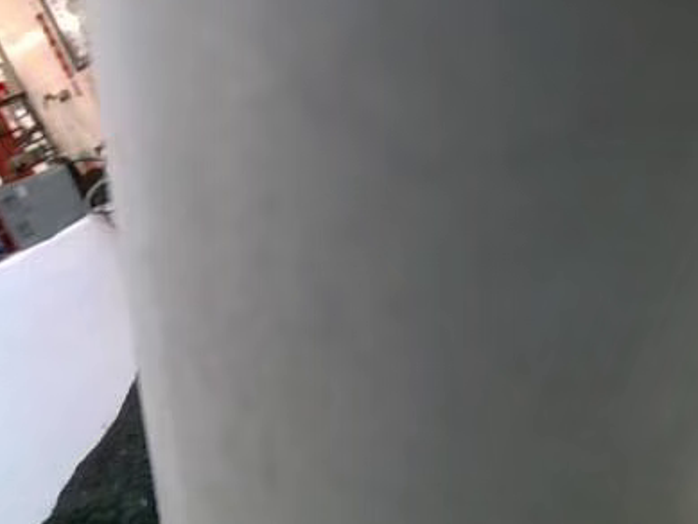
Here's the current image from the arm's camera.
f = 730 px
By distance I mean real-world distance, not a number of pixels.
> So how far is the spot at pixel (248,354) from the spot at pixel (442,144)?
21 mm
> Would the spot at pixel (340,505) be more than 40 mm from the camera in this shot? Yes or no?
yes
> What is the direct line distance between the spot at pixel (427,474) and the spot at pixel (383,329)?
12 mm
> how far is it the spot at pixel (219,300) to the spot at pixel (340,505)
18 mm
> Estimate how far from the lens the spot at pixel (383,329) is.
52 mm
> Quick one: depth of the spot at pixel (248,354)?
55 mm
